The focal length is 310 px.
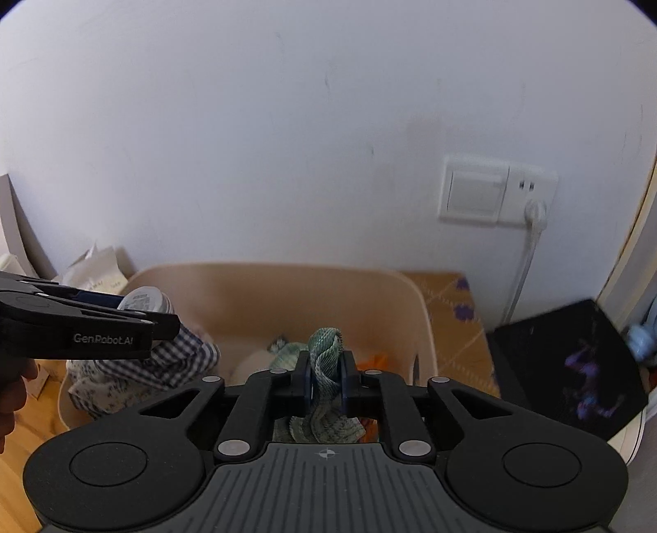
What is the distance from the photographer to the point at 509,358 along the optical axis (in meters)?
0.376

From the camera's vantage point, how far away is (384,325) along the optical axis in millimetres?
290

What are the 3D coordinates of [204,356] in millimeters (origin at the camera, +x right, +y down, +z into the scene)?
(-95, 54, 221)

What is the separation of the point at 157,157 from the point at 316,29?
0.261m

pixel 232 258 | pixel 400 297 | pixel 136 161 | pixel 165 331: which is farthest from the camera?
pixel 232 258

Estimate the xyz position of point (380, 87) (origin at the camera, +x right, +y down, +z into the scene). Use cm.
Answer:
(5.7, -21.6, 27.8)

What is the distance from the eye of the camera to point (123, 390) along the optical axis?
7.49 inches

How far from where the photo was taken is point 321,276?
280 millimetres

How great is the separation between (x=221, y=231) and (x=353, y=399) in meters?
0.385

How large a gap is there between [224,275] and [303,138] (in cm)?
17.9

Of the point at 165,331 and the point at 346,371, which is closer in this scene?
the point at 346,371

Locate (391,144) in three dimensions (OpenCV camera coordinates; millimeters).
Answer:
(74, -165, 322)

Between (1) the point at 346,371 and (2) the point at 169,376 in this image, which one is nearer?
(1) the point at 346,371

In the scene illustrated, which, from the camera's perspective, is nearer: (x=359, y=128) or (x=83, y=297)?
(x=83, y=297)

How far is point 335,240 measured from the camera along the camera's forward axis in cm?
41.8

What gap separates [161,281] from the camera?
12.12 inches

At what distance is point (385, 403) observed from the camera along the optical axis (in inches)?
3.05

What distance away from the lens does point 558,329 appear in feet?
1.298

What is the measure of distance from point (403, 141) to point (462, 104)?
0.282 ft

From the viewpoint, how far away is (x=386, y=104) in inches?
11.44

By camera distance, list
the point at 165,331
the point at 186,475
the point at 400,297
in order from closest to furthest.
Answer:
the point at 186,475
the point at 165,331
the point at 400,297

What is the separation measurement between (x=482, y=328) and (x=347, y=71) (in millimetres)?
341

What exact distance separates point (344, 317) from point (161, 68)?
0.370m
